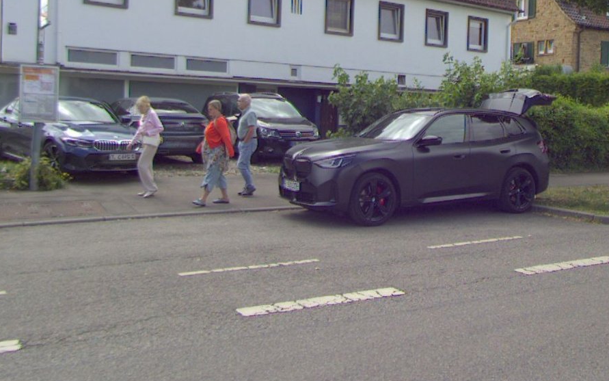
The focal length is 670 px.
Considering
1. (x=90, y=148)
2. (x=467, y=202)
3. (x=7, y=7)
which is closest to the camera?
(x=467, y=202)

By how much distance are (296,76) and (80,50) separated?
6867mm

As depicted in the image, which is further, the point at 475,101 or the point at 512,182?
the point at 475,101

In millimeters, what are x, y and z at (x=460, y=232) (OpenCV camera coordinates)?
(1999, 525, 8530)

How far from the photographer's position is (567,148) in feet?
56.6

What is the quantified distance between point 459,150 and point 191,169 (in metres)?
6.04

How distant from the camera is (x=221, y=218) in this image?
9.56 metres

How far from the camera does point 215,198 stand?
438 inches

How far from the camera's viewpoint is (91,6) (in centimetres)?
1989

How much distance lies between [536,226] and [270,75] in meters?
14.7

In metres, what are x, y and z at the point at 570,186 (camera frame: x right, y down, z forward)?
(5.32, -0.05, 13.03)

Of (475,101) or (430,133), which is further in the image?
(475,101)

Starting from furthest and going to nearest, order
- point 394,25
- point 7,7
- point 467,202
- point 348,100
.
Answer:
point 394,25 > point 7,7 > point 348,100 > point 467,202

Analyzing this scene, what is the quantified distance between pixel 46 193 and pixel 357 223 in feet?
16.2

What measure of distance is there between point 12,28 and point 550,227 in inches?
618

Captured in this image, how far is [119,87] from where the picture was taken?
2011 cm

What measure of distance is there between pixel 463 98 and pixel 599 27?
85.6 feet

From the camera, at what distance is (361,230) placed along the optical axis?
870cm

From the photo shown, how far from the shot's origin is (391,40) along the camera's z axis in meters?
26.0

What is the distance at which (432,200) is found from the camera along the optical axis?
450 inches

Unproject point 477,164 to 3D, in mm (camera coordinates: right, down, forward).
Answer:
(2738, -382, 10414)

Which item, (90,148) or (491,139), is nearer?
(491,139)

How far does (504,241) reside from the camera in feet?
26.1
